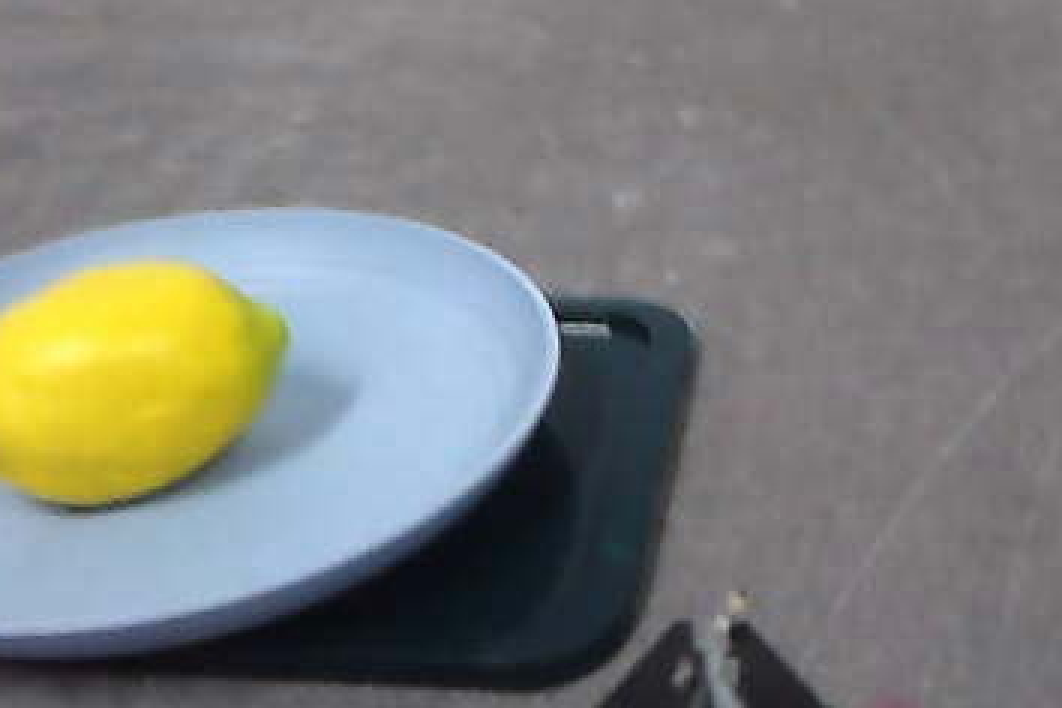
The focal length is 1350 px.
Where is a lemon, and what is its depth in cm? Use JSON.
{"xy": [115, 382], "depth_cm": 32.3}
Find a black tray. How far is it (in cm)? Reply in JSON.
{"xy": [520, 595], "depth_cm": 32.2}
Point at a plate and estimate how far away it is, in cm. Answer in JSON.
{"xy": [421, 367], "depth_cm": 39.5}
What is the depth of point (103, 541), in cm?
34.0
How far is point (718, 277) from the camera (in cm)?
46.0
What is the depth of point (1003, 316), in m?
0.43
